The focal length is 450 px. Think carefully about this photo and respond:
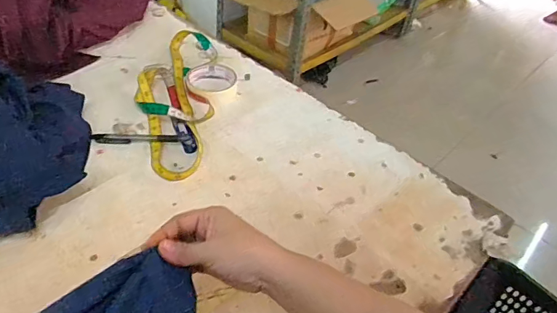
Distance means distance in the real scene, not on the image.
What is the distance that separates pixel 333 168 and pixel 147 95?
1.009 feet

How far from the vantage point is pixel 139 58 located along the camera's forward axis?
0.789 metres

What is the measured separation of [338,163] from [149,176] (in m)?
0.258

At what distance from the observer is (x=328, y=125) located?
69.3 cm

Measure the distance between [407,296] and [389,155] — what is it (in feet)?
0.699

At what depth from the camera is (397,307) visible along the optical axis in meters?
0.400

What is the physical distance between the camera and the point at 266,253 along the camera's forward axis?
1.262 ft

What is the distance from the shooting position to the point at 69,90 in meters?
0.666

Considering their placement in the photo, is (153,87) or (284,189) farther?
(153,87)

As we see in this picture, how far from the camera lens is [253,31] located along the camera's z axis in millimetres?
1919

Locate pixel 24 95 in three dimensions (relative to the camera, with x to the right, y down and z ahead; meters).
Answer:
(-0.332, -0.081, 0.575)

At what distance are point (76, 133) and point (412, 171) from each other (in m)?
0.465

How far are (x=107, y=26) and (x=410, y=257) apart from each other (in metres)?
0.647

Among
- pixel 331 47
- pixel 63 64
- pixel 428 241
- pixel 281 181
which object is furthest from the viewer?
pixel 331 47

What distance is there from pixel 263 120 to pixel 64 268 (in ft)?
1.099

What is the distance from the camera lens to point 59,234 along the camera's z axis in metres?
0.508

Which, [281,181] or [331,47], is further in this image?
[331,47]

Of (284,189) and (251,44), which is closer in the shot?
(284,189)

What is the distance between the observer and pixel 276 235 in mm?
536

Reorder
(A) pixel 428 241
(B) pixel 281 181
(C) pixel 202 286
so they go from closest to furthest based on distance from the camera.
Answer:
(C) pixel 202 286, (A) pixel 428 241, (B) pixel 281 181

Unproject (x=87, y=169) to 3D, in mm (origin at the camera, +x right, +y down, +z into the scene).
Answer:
(-249, 17, 577)

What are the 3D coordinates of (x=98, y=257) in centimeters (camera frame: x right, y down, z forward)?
(-19.9, 11.2, 49.3)

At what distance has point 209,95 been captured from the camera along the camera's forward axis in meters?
0.709
